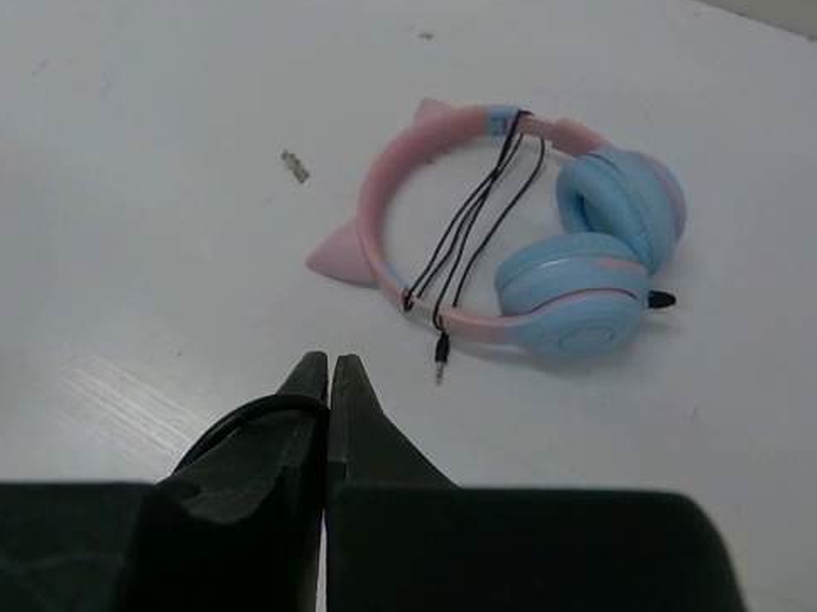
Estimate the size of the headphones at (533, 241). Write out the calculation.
Actual size ≈ 21.1 cm
Endpoints: (371, 168), (668, 302)
Size in pixels = √((668 − 371)² + (302 − 168)²) = 326 px
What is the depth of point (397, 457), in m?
0.087
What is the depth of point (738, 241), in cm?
46.4
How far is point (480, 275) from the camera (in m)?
0.452
